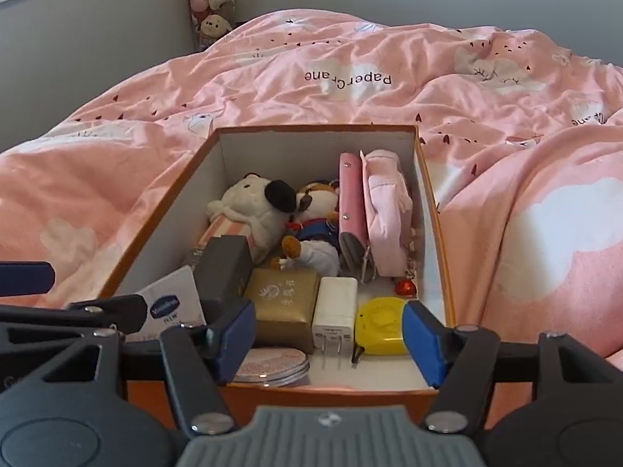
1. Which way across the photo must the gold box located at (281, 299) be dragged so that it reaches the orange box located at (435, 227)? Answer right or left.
right
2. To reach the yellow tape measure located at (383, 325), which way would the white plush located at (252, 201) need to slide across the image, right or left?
right
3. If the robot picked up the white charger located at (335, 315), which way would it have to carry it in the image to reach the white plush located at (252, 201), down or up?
up
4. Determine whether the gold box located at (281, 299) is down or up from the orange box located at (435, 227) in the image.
down
